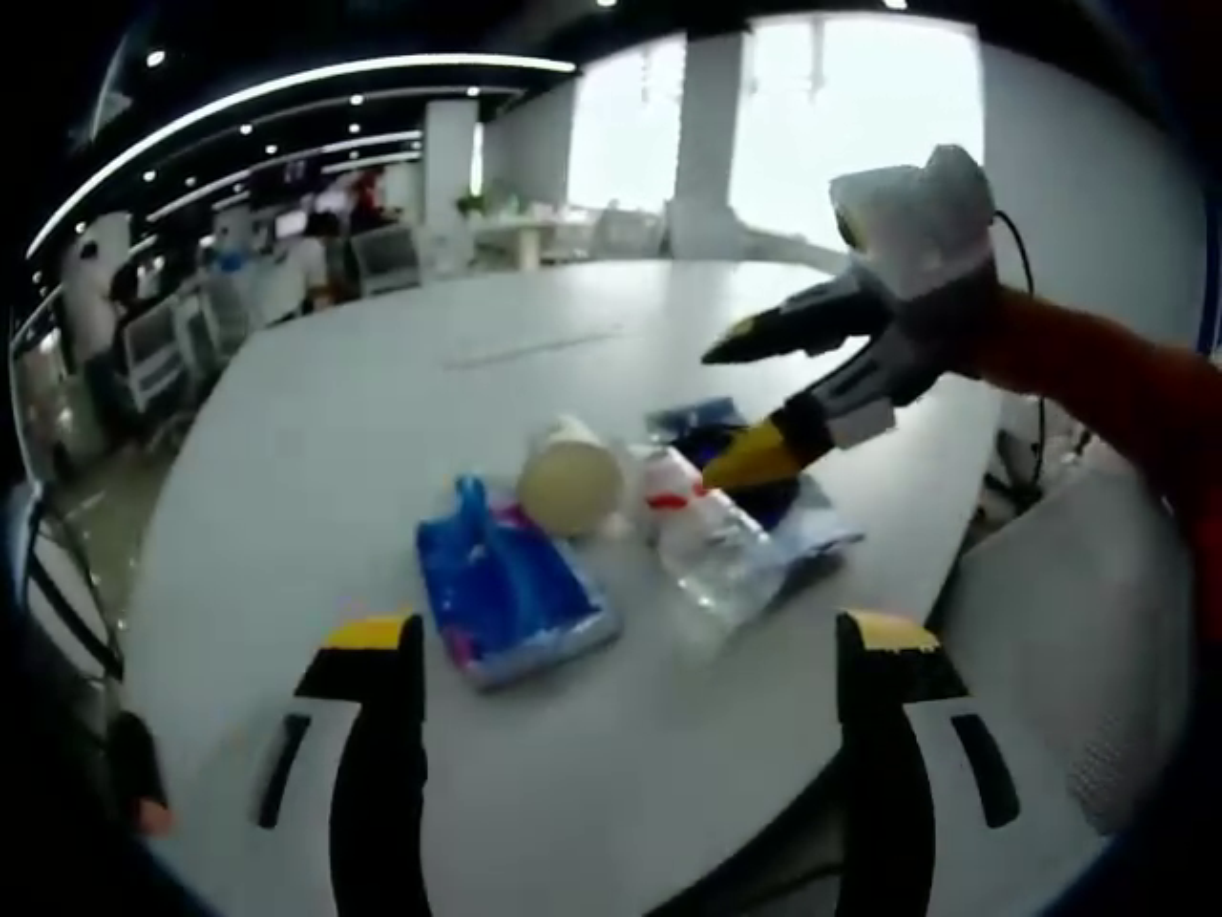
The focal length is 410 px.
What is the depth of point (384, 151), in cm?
362.8
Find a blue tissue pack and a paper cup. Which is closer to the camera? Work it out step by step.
Blue tissue pack: at (514, 597), depth ≈ 19.8 cm
Paper cup: at (573, 478), depth ≈ 26.4 cm
Comparison: 19.8 < 26.4
Closer to the camera: blue tissue pack
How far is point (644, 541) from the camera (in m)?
0.289
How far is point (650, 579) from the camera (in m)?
0.261
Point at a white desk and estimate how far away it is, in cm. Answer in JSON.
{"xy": [342, 438], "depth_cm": 36.2}
